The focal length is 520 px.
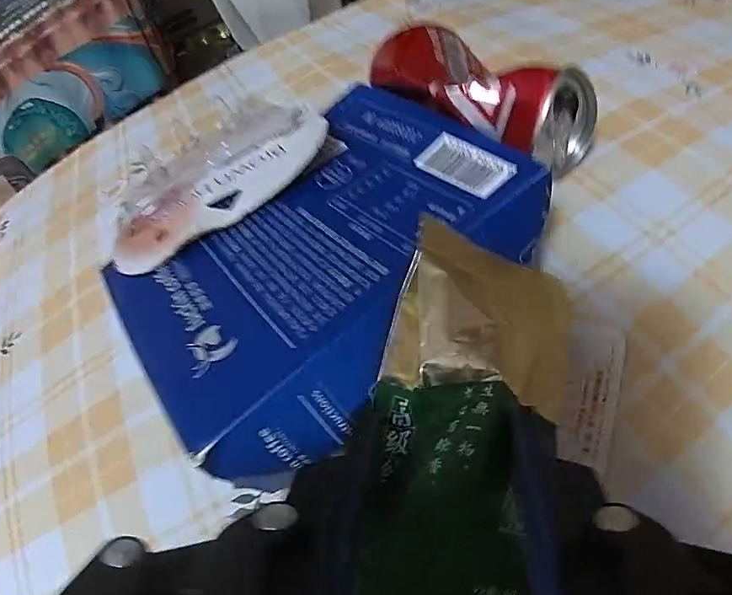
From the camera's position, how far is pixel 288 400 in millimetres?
141

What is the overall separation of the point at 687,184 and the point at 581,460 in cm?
14.6

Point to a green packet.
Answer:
[446, 469]

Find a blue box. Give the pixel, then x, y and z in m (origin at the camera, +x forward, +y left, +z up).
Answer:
(295, 300), at (0.162, 0.022, -0.001)

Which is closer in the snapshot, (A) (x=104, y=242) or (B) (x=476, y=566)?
(B) (x=476, y=566)

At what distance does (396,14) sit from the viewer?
0.404m

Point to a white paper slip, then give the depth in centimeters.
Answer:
[594,393], 15.7 centimeters

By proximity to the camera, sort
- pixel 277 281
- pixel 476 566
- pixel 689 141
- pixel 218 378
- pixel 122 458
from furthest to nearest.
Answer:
pixel 689 141 > pixel 122 458 > pixel 277 281 > pixel 218 378 > pixel 476 566

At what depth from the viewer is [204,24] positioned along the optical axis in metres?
0.589

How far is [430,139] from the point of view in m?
0.197

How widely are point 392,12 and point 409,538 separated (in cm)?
42.9

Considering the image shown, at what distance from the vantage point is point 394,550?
104mm

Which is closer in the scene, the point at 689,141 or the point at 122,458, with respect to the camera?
the point at 122,458

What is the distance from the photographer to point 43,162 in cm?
41.4

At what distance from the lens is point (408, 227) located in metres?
0.171

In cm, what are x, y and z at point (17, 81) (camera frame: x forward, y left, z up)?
(35.6, 32.0, 18.5)

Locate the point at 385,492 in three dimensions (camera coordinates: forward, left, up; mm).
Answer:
(110, -3, -43)

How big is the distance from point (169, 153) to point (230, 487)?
0.827ft

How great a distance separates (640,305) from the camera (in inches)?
6.82

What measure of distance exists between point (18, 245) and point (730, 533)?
0.445 metres

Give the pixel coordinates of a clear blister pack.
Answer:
(219,165)
